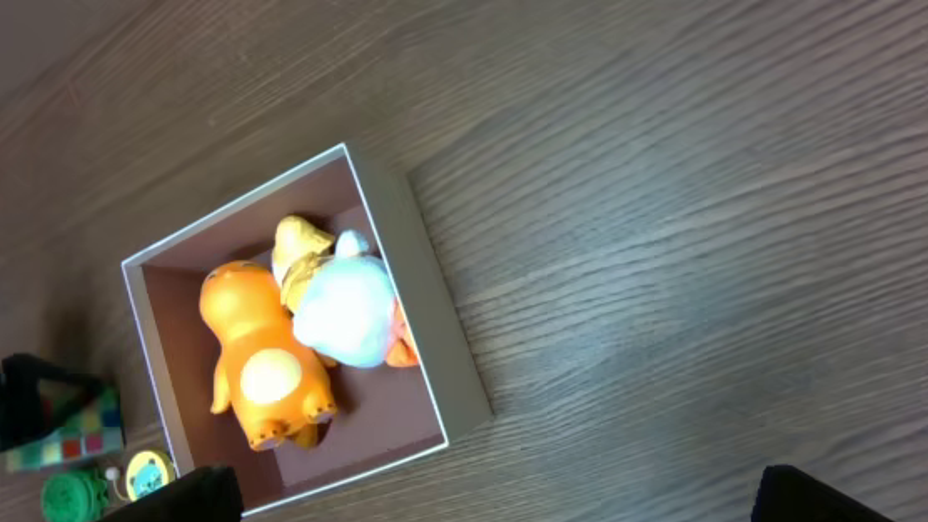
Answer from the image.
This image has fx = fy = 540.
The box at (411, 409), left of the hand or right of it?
left
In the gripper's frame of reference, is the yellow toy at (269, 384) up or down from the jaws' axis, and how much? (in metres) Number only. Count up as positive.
-0.136
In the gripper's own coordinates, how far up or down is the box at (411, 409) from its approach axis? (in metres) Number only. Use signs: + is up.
-0.174
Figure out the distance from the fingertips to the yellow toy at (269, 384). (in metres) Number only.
0.313
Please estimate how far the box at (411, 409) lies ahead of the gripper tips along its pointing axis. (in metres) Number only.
0.264
